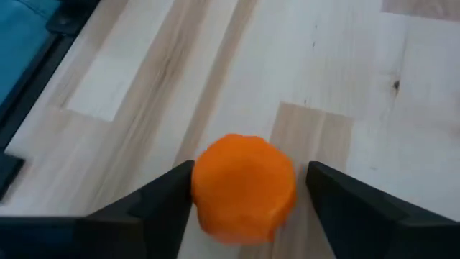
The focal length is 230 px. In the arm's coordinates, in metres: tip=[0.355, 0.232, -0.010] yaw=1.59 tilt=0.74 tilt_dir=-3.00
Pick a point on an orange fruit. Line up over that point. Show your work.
Orange fruit: pixel (244, 188)
Where the gripper would land: (253, 169)
Error right in the image ~ -0.003 m
Error up in the image ~ -0.012 m
Image right, in the arm's axes = (cos(yaw), sin(yaw)) = (cos(1.59), sin(1.59)) = (-0.019, 1.000)
Image up, in the arm's axes = (-sin(yaw), cos(yaw)) = (-1.000, -0.019)
Move = error right * image right + error up * image up = -0.003 * (-0.019, 1.000) + (-0.012) * (-1.000, -0.019) = (0.012, -0.003) m
New position = tip + move = (0.355, 0.232) + (0.012, -0.003) = (0.367, 0.229) m
Distance to move = sqrt(0.012**2 + (-0.003)**2) = 0.012 m
Lined up before the move (within 0.02 m)? 0.012 < 0.02, so yes
